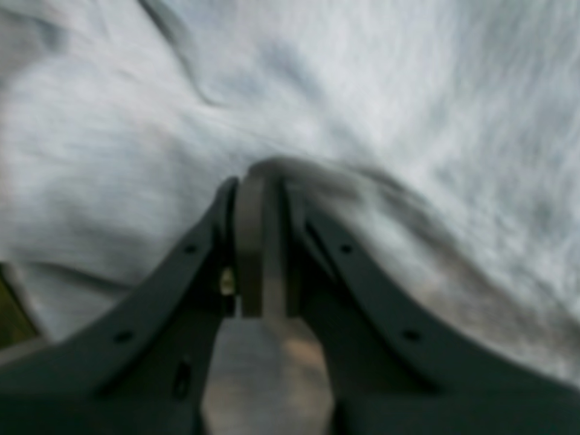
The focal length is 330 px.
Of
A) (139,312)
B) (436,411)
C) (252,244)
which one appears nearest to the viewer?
(436,411)

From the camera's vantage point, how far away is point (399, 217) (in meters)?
0.12

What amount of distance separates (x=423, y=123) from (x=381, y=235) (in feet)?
0.14

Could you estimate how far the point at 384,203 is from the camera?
0.395 ft

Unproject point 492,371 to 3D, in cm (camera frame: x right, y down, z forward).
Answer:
(3.1, 2.4, 5.2)

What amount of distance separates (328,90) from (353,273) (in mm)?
77

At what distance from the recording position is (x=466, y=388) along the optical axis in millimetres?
49

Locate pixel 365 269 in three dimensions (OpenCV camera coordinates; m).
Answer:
(0.017, 0.012, 0.076)

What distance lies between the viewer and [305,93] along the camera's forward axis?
0.414 ft

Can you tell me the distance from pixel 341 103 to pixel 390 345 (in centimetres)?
9.1

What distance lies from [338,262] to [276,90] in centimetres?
8.2

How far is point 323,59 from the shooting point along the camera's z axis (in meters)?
0.12

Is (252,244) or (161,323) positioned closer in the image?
(161,323)

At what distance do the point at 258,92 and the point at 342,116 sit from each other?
3.5cm

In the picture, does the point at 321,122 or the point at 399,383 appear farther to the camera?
the point at 321,122

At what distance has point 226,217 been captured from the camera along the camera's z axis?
0.10m

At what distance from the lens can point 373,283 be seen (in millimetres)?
72

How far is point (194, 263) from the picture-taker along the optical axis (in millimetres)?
77

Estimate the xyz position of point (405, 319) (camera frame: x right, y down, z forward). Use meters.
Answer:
(0.021, 0.019, 0.062)

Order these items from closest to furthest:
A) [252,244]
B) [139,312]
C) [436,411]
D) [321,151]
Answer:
[436,411] < [139,312] < [252,244] < [321,151]

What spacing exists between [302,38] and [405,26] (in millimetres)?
35

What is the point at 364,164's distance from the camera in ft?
0.40

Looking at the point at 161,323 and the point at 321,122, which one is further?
the point at 321,122
